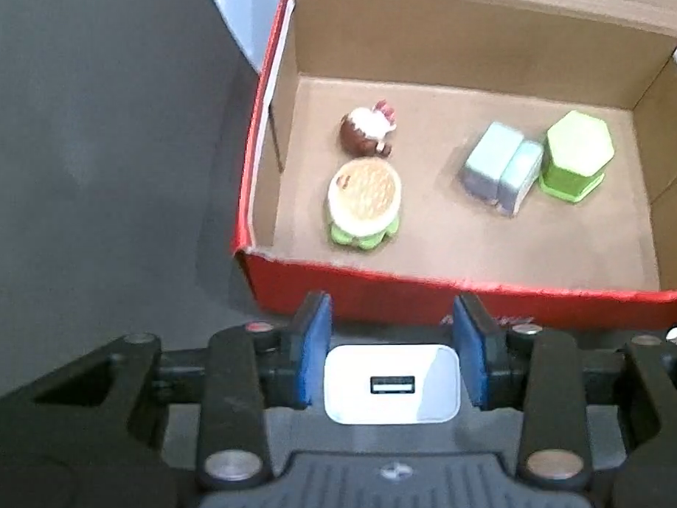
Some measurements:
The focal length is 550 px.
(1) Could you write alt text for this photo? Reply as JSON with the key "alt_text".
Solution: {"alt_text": "A black gripper around a white USB charger, in front of an open red-edged cardboard box with small colourful toys inside."}
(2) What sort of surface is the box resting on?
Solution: A plain dark grey surface
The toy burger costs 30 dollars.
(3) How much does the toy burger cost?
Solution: 30 dollars
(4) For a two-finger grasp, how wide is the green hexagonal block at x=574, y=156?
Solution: 5.1 cm
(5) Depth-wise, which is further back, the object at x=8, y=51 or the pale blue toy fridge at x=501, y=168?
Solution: the pale blue toy fridge
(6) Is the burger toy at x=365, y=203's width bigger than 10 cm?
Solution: no
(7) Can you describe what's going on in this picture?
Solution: A black gripper with blue pads on its fingers is positioned around a white block with a USB port. Beyond it is an open cardboard box with red edges, holding a few small toy-like items, including a burger, a pale blue block and a green hexagonal piece.
